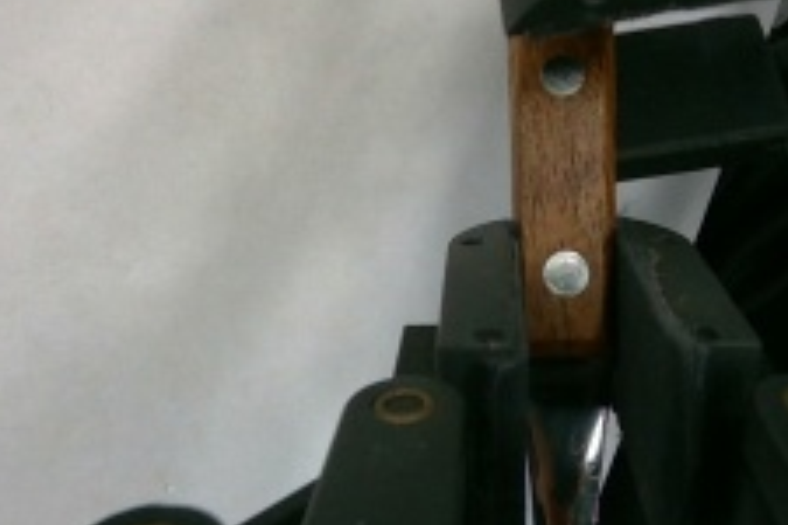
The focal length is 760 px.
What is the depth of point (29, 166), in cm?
13.2
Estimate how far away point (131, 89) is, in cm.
14.1
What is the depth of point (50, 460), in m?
0.124
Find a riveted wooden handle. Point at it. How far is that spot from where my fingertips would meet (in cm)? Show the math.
Where the fingertips would meet: at (565, 282), depth ≈ 11.4 cm
Riveted wooden handle: at (558, 120), depth ≈ 9.0 cm
Forward = object depth − fingertip depth = 9.0 − 11.4 = -2.4 cm
Right of the fingertips ≈ -0.3 cm
Down from the fingertips ≈ -2.1 cm
Total distance = √(forward² + right² + down²) = √((-2.4)² + (-0.3)² + (-2.1)²) = 3.2 cm
